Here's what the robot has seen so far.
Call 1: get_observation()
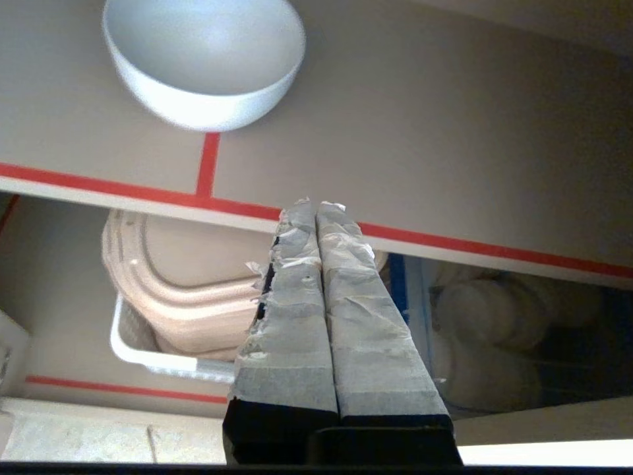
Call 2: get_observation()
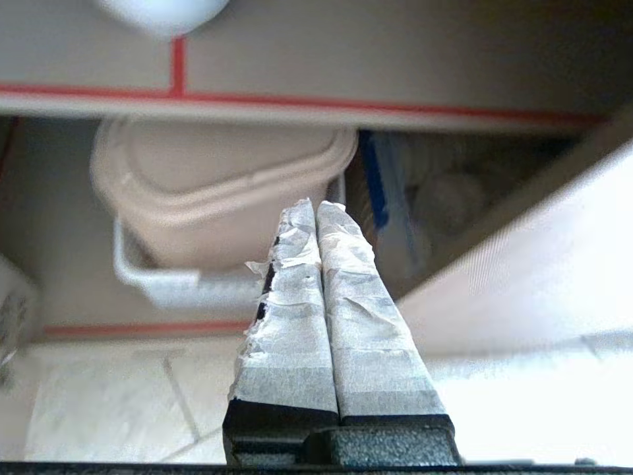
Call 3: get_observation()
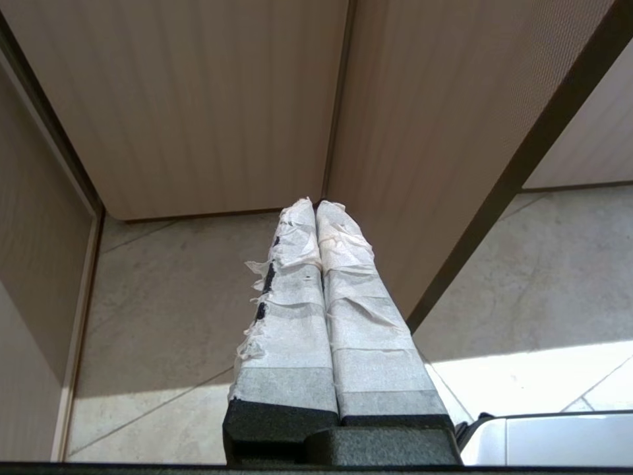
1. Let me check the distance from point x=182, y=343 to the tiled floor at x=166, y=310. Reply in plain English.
The direct distance between point x=182, y=343 and the tiled floor at x=166, y=310 works out to 7 cm.
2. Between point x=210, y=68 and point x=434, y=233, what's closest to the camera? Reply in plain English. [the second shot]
Between point x=210, y=68 and point x=434, y=233, the one that comes first in depth is point x=210, y=68.
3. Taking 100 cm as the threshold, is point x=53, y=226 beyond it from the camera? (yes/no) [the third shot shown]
no
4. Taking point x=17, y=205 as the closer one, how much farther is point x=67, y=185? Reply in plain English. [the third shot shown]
The range offset of point x=67, y=185 beyond point x=17, y=205 is 18 cm.
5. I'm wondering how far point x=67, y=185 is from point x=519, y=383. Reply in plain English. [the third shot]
The direct distance between point x=519, y=383 and point x=67, y=185 works out to 87 cm.
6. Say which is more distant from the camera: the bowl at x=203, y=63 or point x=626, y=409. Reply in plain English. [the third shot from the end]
Between the bowl at x=203, y=63 and point x=626, y=409, the greater distance from the camera belongs to the bowl at x=203, y=63.
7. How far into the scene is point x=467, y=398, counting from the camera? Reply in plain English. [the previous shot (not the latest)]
The estimated depth of point x=467, y=398 from the camera is 77 cm.
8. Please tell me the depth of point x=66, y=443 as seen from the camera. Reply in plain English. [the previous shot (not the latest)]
The camera is separated from point x=66, y=443 by 59 cm.
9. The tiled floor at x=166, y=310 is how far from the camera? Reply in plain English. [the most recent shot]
The image puts the tiled floor at x=166, y=310 at a depth of 78 cm.
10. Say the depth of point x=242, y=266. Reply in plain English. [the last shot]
Point x=242, y=266 has a depth from the camera of 85 cm.
